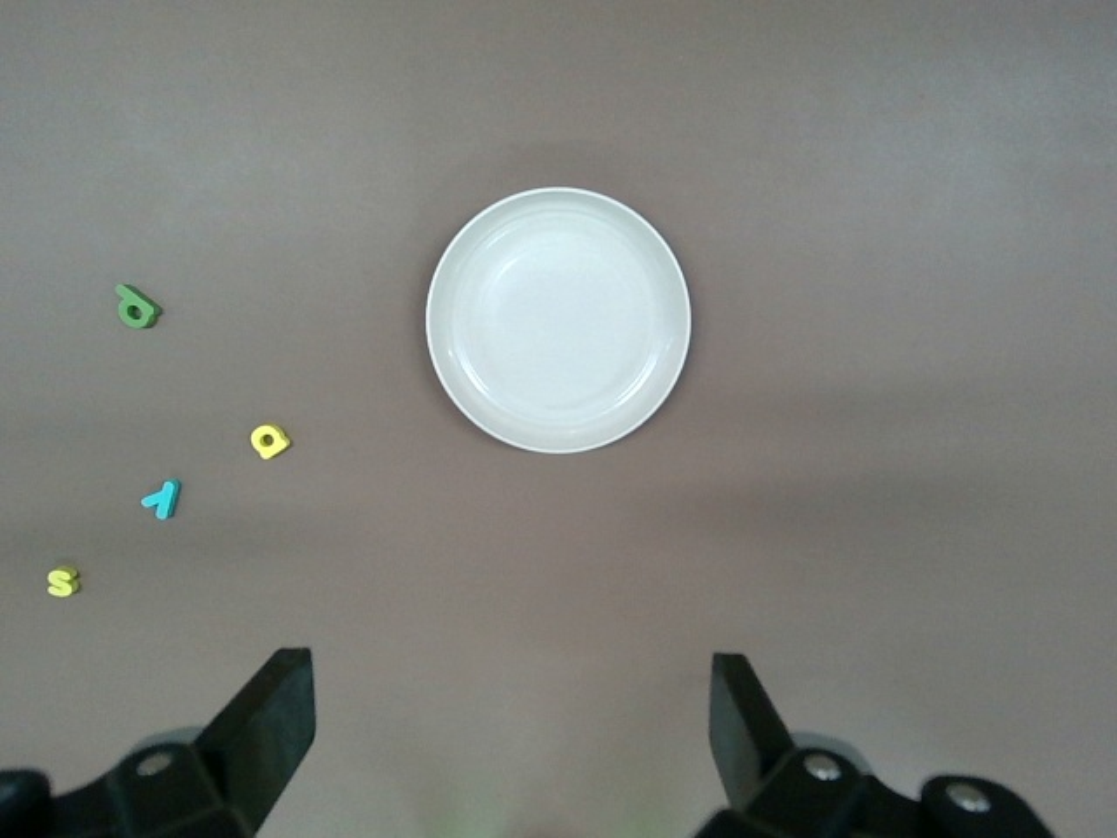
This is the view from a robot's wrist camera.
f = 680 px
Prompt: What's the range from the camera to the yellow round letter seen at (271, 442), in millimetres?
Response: approximately 552 millimetres

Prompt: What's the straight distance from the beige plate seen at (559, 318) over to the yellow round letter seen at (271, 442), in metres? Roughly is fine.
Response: approximately 0.26 metres

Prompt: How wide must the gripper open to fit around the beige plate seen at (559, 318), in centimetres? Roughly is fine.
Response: approximately 20 centimetres

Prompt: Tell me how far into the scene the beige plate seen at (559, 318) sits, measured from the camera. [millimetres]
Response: approximately 526 millimetres

